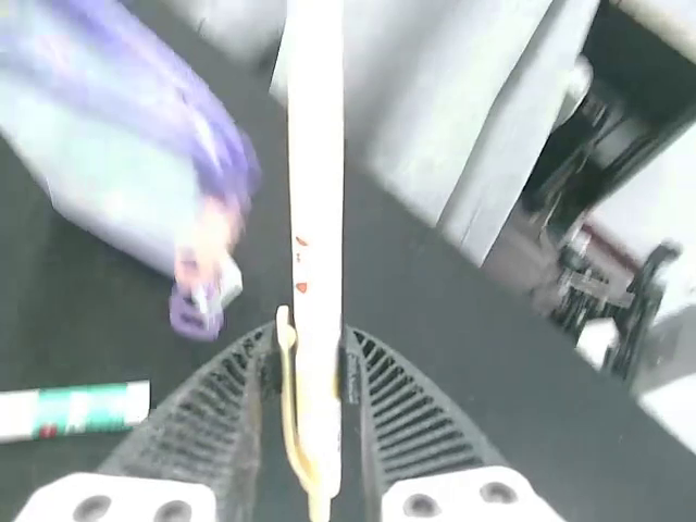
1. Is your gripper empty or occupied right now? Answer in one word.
Occupied
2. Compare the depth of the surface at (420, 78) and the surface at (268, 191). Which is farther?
the surface at (420, 78)
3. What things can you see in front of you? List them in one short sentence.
I can see a pale pen with a clip, a blurry purple and pale pouch-like item, a green and white tube-shaped item, a dark tabletop and some blurry equipment in the background.
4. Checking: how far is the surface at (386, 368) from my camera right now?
11.1 cm
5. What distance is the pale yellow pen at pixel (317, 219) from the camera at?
10.6 cm
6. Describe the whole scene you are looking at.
My ribbed gripper fingers are holding a pale pen with small red marks above a dark tabletop. A blurry purple and pale pouch-like item and a green and white tube-shaped item lie on the left. Beyond the table there are whitish upright surfaces and some dark, blurry equipment.
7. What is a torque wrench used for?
Tightening bolts to a set torque
